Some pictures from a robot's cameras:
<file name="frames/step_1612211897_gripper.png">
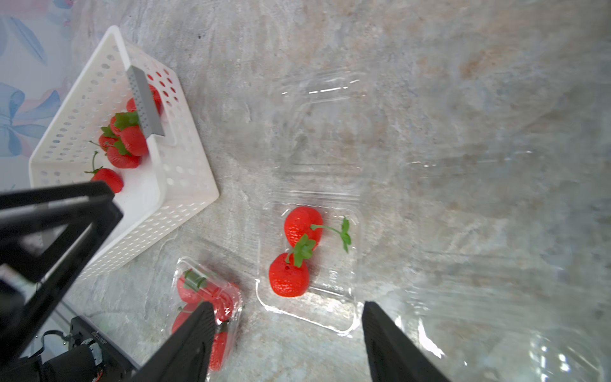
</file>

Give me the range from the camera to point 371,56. Somewhere near 20.2cm.
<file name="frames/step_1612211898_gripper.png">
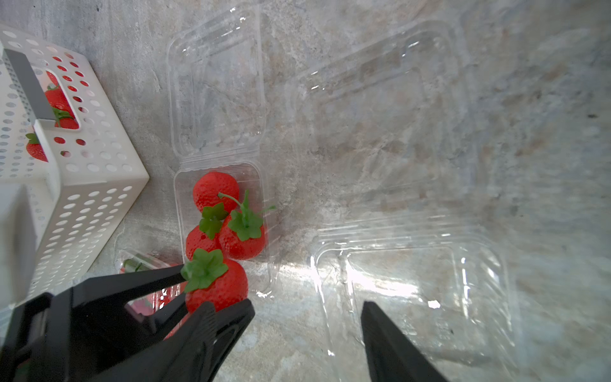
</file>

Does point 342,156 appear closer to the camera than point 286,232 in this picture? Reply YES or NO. YES
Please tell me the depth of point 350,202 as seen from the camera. Roughly 16.3cm from the viewpoint.
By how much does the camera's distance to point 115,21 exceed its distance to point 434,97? 12.2cm, approximately.
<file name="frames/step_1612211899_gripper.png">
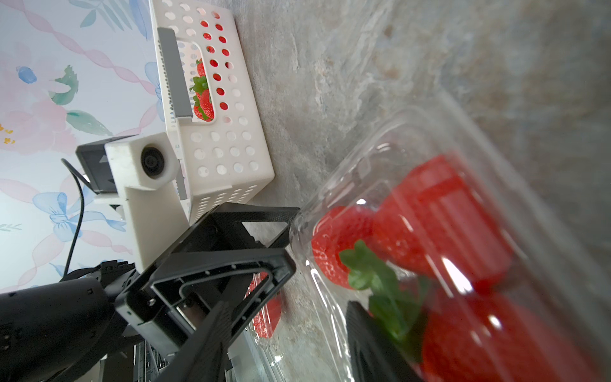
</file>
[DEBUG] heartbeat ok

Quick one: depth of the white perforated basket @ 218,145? 19.4cm.
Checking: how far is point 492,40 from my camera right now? I'd say 7.0cm.
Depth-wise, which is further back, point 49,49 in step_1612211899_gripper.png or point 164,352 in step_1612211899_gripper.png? That's point 49,49 in step_1612211899_gripper.png.
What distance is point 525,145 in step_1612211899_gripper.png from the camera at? It's 6.7cm away.
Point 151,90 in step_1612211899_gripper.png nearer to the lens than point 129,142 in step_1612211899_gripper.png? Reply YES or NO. NO
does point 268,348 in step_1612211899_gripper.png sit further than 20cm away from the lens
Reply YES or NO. YES
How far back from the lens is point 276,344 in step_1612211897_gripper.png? I'd estimate 23.9cm.
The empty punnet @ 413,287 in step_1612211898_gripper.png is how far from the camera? 15.0cm, roughly.
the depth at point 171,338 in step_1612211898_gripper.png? About 7.2cm from the camera.
